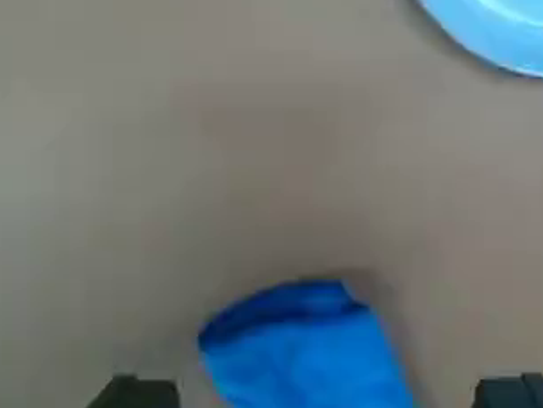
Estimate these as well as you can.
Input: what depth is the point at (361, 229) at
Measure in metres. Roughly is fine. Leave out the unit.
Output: 0.42
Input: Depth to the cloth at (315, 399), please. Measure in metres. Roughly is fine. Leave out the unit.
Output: 0.41
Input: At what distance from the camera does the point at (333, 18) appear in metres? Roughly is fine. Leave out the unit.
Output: 0.39
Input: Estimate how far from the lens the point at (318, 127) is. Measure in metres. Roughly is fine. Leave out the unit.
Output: 0.40
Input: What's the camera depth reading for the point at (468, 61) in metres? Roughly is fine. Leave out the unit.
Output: 0.39
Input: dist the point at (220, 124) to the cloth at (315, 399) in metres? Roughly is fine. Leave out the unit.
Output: 0.17
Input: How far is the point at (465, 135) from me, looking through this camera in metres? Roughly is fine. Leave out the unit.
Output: 0.40
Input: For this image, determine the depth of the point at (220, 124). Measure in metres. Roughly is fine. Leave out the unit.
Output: 0.41
